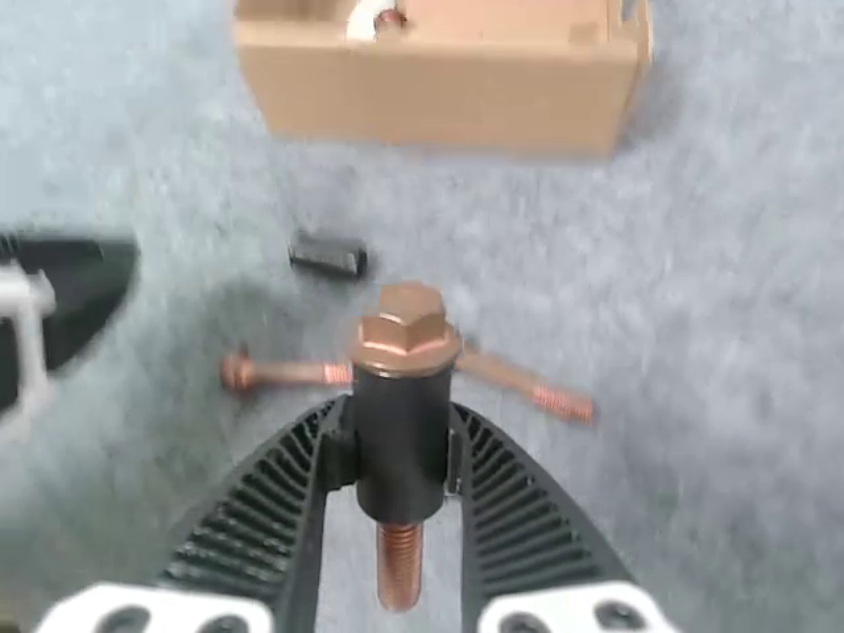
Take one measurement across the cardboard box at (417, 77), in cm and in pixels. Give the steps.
Actual size ≈ 18.7 cm
Edges: (245, 77), (641, 77)
Apparent size = 641 - 245 = 396 px
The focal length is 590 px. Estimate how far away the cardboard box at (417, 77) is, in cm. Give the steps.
Depth = focal length × actual size / apparent size = 590 × 18.7 / 396 = 27.9 cm
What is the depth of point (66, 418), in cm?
26.9
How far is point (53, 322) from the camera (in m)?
0.180
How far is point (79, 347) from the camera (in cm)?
19.2
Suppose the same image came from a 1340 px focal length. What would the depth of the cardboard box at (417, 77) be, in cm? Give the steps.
Depth = focal length × actual size / apparent size = 1340 × 18.7 / 396 = 63.3 cm
